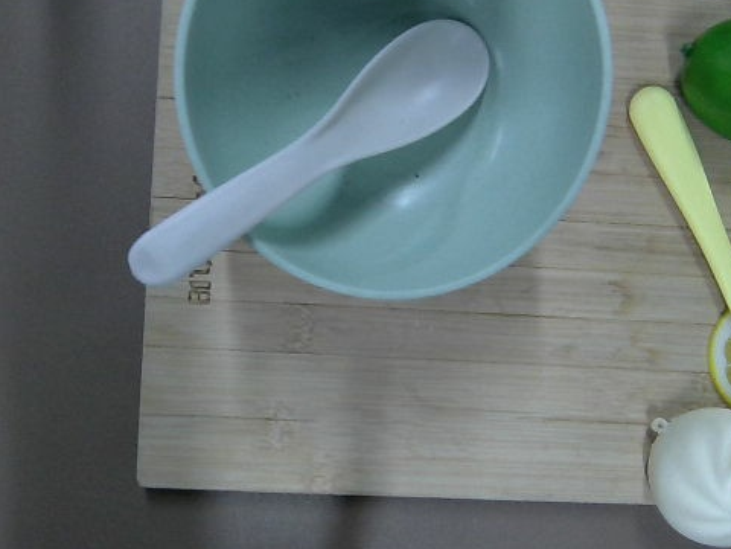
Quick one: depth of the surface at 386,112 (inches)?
9.9 in or so.
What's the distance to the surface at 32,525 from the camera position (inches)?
12.9 in from the camera.
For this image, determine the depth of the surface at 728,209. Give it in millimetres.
Estimated at 329 mm.
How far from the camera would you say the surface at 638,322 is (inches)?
Its depth is about 12.9 in.
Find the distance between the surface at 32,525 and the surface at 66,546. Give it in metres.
Around 0.018 m.
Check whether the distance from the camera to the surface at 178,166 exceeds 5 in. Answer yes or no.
yes
